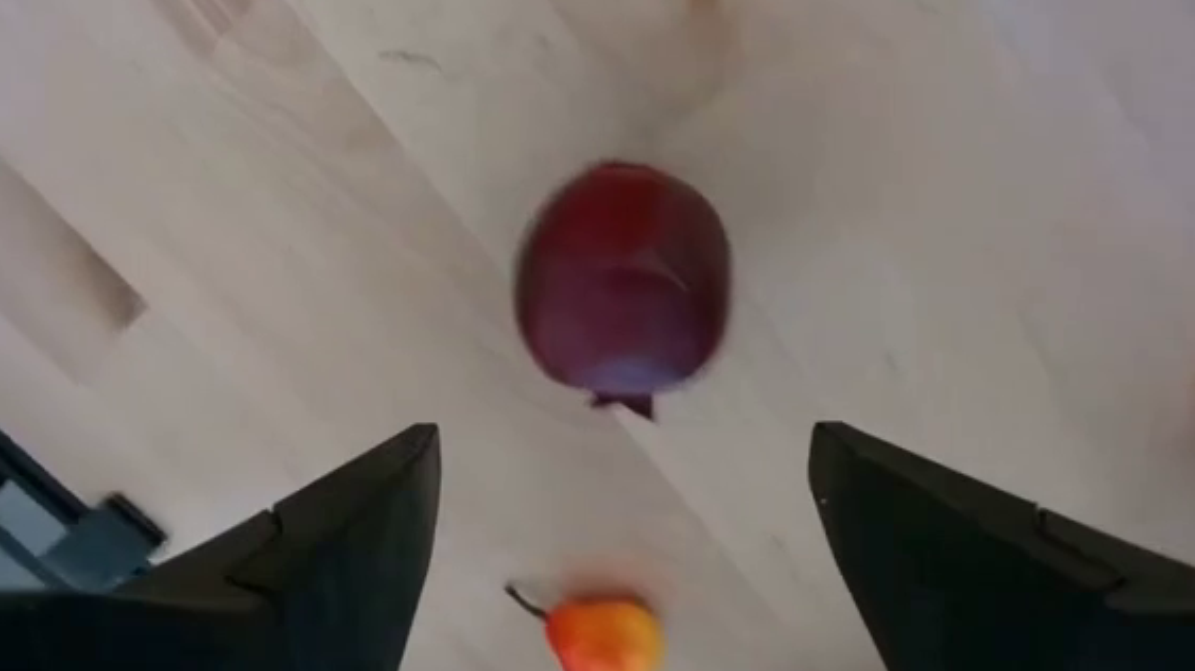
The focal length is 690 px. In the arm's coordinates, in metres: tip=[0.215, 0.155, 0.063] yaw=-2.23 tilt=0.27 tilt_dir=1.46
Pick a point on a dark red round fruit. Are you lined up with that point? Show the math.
Dark red round fruit: at (622, 302)
Where the gripper would land: (644, 362)
Offset right in the image: about -0.005 m
Offset up in the image: about 0.013 m
Image right, in the arm's axes = (cos(yaw), sin(yaw)) = (cos(-2.23), sin(-2.23)) = (-0.612, -0.790)
Image up, in the arm's axes = (-sin(yaw), cos(yaw)) = (0.790, -0.612)
Move = offset right * image right + offset up * image up = -0.005 * (-0.612, -0.790) + 0.013 * (0.790, -0.612) = (0.013, -0.004) m
Target = tip + move = (0.215, 0.155) + (0.013, -0.004) = (0.228, 0.151) m
Length of the move = sqrt(0.013^2 + (-0.004)^2) = 0.014 m
Lined up (within 0.02 m)? 0.014 < 0.02, so yes
